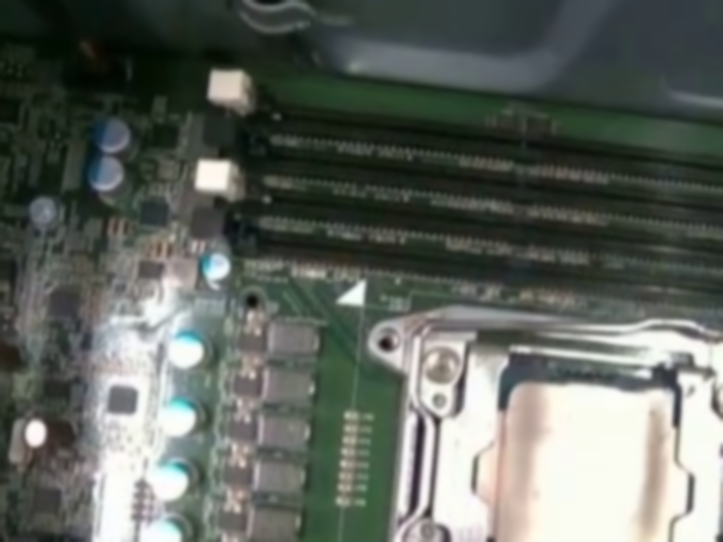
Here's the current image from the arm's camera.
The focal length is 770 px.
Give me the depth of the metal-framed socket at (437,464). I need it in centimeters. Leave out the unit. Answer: 17.1
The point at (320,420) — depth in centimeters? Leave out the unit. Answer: 17.8
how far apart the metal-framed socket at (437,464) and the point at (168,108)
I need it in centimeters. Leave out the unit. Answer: 10.6
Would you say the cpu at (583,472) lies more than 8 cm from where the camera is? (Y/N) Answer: Y
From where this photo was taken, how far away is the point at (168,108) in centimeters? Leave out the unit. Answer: 19.2
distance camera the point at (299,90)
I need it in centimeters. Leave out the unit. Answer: 19.2
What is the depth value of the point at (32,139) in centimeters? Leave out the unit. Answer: 18.9
